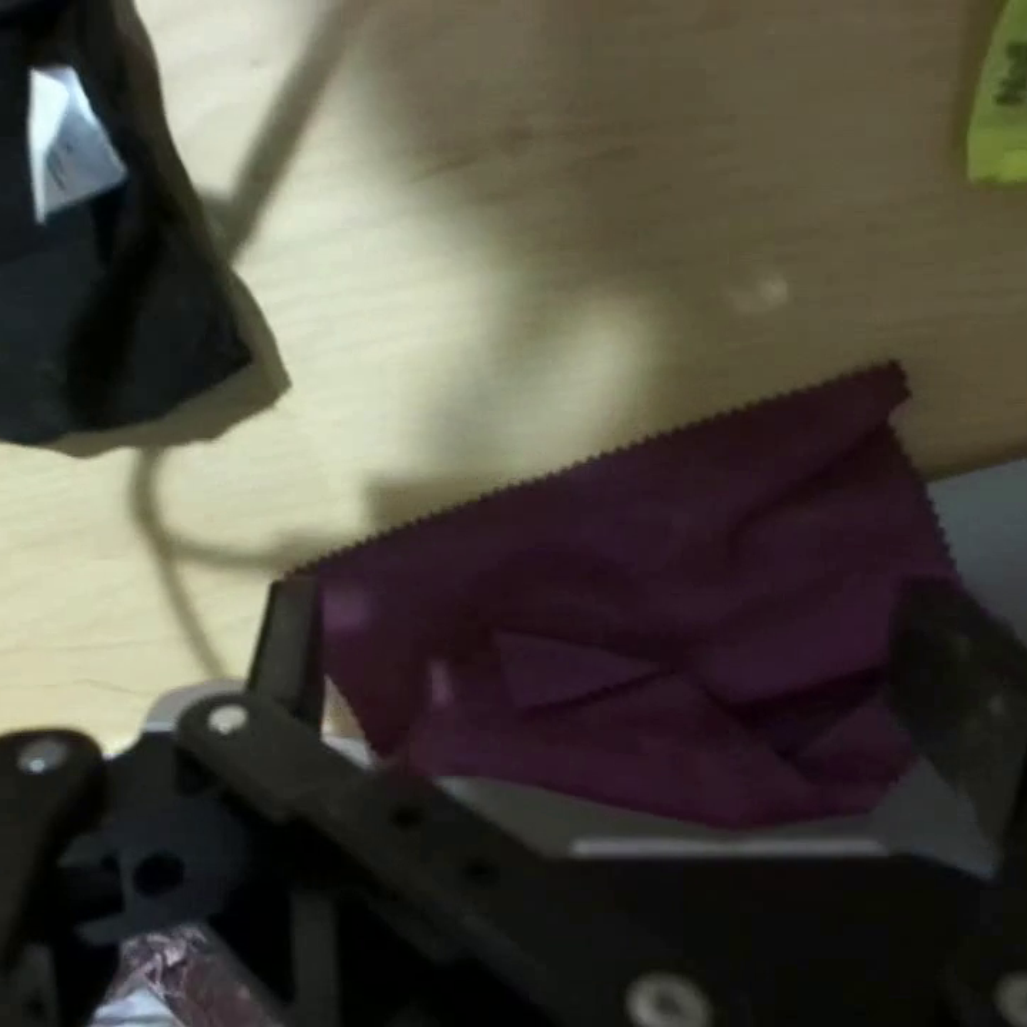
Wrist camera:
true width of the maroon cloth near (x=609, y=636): 10.1 centimeters.
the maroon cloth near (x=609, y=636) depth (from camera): 28.5 centimeters.
